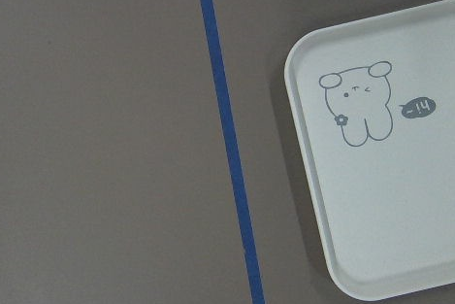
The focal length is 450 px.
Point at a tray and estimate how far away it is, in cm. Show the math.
Location: (406, 217)
Edges: (374, 17), (435, 287)
Span in pixels = sqrt((435 - 374)^2 + (287 - 17)^2) = 277 px
Physical span ≈ 22.3 cm
Distance from the camera = focal length * physical span / span in pixels = 450 * 22.3 / 277 = 36.2 cm
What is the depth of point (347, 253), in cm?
36.7
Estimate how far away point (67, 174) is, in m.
0.371
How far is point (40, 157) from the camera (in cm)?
37.1
